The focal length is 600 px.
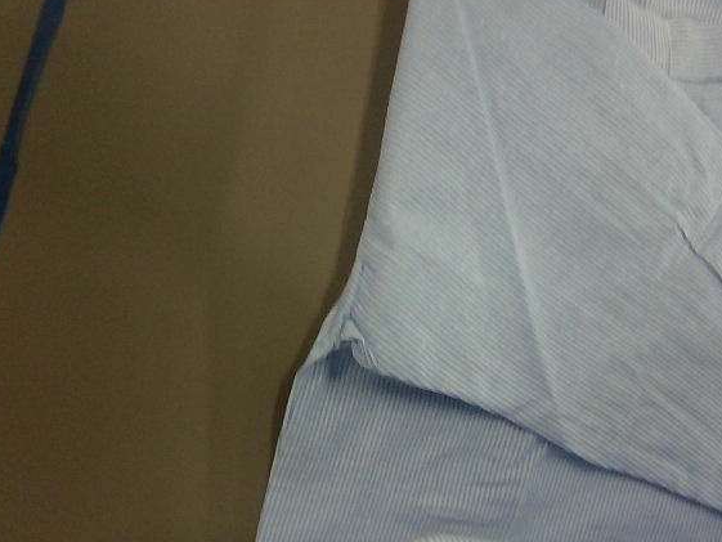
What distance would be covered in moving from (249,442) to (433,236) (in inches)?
5.44

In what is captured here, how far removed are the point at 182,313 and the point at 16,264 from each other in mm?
80

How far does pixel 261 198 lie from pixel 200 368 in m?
0.090

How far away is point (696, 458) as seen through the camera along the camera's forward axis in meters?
0.325

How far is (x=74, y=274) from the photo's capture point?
28.8 centimetres

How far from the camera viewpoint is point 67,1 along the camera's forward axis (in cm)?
28.9

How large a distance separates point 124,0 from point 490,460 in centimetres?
29.4

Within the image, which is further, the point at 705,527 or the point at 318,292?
the point at 705,527

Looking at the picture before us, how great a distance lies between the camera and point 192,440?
0.294 meters

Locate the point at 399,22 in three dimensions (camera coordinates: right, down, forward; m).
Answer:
(0.020, -0.128, 0.311)

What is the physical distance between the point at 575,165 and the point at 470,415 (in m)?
0.144

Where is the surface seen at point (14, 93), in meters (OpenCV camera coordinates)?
(-0.165, -0.085, 0.285)

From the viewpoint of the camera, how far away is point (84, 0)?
29.1 centimetres

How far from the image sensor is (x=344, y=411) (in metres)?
0.301

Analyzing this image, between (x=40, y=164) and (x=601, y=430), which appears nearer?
(x=40, y=164)

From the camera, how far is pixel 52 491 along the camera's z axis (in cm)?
28.6

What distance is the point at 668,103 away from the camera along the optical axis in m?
0.331

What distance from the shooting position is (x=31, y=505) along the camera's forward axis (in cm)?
28.4

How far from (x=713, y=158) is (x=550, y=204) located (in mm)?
100

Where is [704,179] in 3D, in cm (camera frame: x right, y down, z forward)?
(19.0, -5.1, 33.2)

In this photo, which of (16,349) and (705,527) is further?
(705,527)
